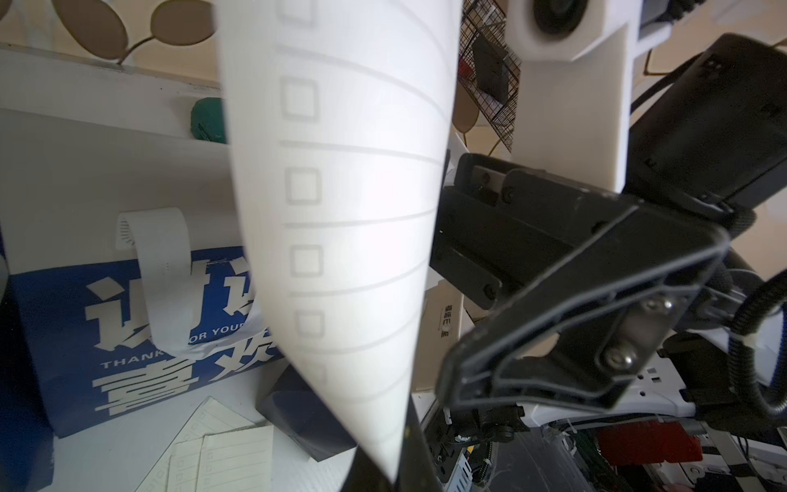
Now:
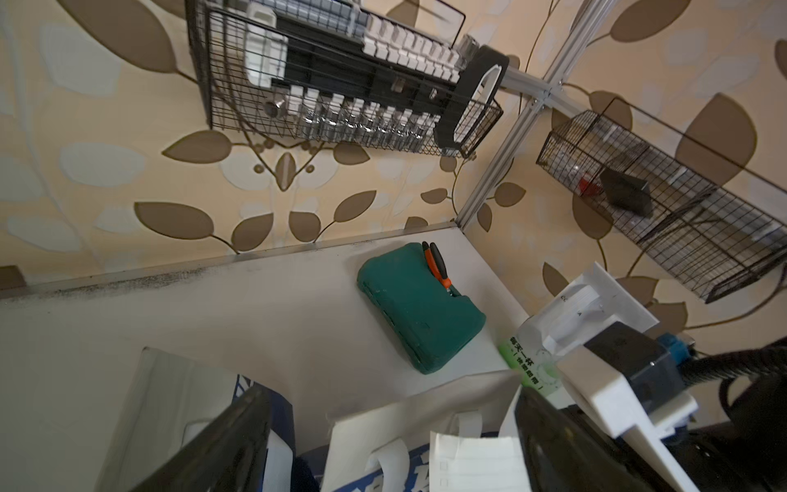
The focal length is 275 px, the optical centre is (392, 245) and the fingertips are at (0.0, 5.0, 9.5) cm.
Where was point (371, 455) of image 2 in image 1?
[121, 216]
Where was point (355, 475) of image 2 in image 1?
[99, 249]
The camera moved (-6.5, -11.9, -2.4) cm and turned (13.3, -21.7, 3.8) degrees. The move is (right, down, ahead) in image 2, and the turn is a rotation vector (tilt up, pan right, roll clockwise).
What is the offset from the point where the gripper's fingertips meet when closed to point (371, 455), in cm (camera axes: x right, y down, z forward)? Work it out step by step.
Match in image 1: (121, 216)
Lens distortion: small, but non-square pixels can throw off triangulation
Estimated depth ≈ 21.6 cm
Right of the camera ≈ -1.7 cm
Down from the camera ≈ 15.5 cm
From the fingertips = (right, down, depth) - fingertips = (-1.7, 15.5, 21.6) - (0.0, 5.0, 9.5) = (-1.7, 10.5, 12.1) cm
Between the fingers? no
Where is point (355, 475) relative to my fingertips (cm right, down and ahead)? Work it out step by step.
Match in image 1: (99, 249)
Lens distortion: small, but non-square pixels can throw off triangulation
Estimated depth ≈ 22.0 cm
Right of the camera ≈ -2.9 cm
Down from the camera ≈ 17.3 cm
From the fingertips = (right, down, depth) - fingertips = (-2.9, 17.3, 22.0) - (0.0, 5.0, 9.5) = (-2.9, 12.3, 12.5) cm
Between the fingers? no
